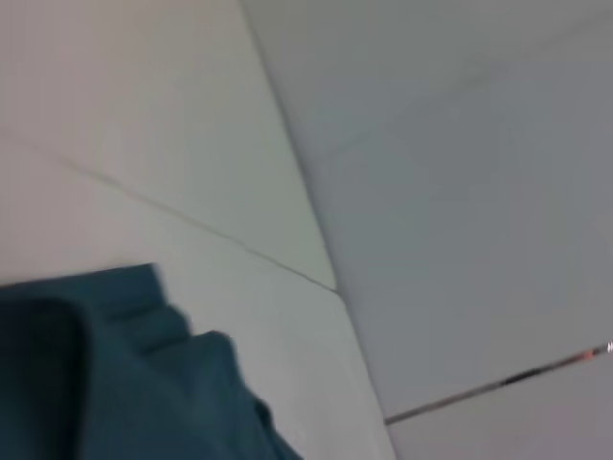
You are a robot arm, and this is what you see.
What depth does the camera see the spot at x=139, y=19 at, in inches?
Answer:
Roughly 22.9 inches
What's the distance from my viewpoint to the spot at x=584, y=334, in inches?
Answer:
Roughly 26.0 inches
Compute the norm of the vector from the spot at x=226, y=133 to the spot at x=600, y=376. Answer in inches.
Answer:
Roughly 19.4 inches
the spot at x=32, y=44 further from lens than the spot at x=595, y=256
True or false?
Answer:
False
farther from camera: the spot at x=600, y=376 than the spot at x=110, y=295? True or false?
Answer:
True
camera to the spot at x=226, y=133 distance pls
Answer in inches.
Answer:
Roughly 26.3 inches
